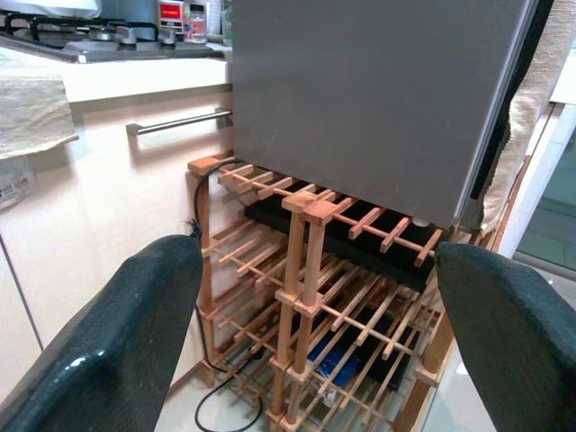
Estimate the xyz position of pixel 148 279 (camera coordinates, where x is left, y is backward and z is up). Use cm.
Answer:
(2.8, -7.0, -1.2)

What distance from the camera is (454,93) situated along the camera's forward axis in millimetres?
410

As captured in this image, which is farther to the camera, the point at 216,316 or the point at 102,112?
the point at 216,316

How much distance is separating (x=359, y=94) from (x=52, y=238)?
1.485 ft

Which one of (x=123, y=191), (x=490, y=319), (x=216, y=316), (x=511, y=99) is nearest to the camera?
(x=490, y=319)

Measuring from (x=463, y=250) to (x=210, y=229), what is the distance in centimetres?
67.3

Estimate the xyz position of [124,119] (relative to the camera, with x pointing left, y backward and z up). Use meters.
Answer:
(0.244, -0.524, 0.146)

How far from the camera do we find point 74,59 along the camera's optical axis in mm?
482

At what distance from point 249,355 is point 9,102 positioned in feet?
2.210

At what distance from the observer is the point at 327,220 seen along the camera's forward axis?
50.5 centimetres

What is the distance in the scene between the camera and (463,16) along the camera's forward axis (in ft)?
1.244

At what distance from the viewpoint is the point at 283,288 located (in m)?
0.620

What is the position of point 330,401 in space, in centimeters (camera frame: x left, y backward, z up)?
(-8.1, -76.5, -38.4)

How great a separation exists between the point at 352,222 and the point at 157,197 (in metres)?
0.334

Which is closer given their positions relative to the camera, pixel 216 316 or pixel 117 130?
pixel 117 130

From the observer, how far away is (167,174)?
2.033 feet

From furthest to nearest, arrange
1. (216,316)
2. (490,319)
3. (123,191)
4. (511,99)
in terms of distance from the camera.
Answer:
(216,316), (123,191), (511,99), (490,319)

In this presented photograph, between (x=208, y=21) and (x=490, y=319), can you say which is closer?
(x=490, y=319)

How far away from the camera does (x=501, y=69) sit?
37.8cm

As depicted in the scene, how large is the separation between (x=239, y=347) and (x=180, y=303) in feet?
2.953

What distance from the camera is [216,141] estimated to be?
2.274ft

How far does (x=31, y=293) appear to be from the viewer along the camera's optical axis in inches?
19.02
